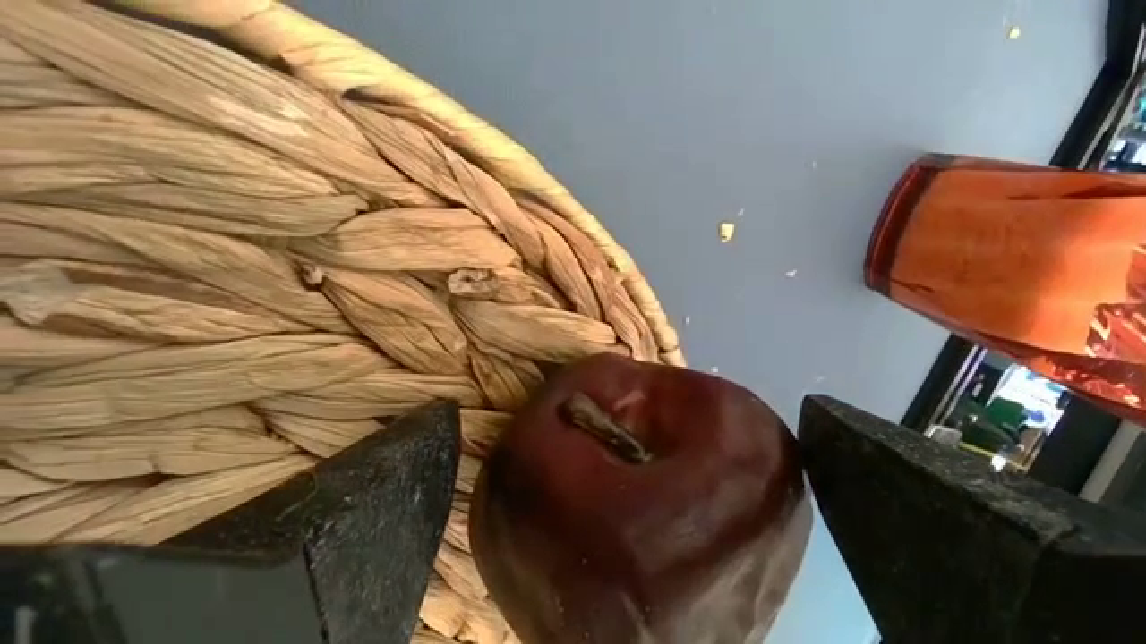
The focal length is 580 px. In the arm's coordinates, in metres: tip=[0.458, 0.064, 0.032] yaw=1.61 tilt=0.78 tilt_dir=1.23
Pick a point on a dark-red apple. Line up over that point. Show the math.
Dark-red apple: pixel (638, 501)
Going straight down, the gripper lands at: (631, 428)
Offset right in the picture ≈ -0.015 m
Offset up in the picture ≈ 0.005 m, after correcting for the viewing angle (in raw pixels, the point is below the landing spot)
Picture right, in the arm's axes = (cos(yaw), sin(yaw)) = (cos(1.61), sin(1.61)) = (-0.039, 0.999)
Picture up, in the arm's axes = (-sin(yaw), cos(yaw)) = (-0.999, -0.039)
Move = offset right · picture right + offset up · picture up = -0.015 · (-0.039, 0.999) + 0.005 · (-0.999, -0.039) = (-0.004, -0.015) m
Target = tip + move = (0.458, 0.064) + (-0.004, -0.015) = (0.454, 0.049) m
Distance to move = √((-0.004)² + (-0.015)²) = 0.016 m
Lined up already (within 0.02 m)? 0.016 < 0.02, so yes
